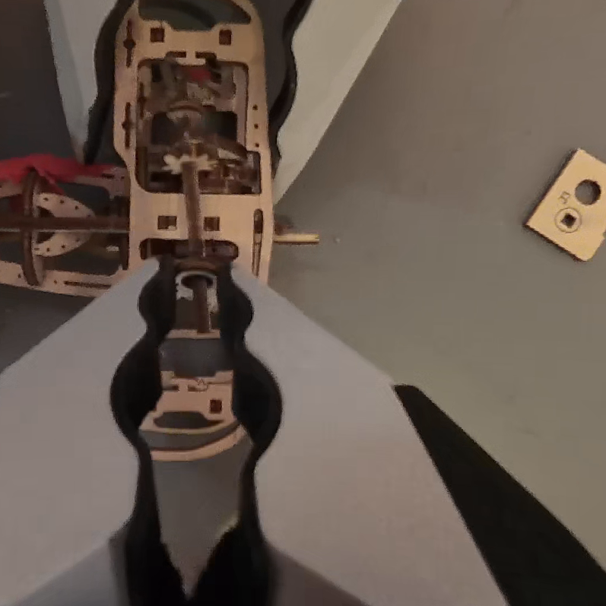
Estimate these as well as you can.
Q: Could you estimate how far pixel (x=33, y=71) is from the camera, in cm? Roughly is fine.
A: 20 cm
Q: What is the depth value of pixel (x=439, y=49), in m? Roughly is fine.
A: 0.22 m
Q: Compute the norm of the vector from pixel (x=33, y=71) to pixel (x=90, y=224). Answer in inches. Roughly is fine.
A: 3 in
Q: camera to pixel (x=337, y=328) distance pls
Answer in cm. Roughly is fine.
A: 22 cm
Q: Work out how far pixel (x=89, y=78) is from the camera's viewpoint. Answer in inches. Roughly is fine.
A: 6 in
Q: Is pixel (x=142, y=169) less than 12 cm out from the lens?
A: no
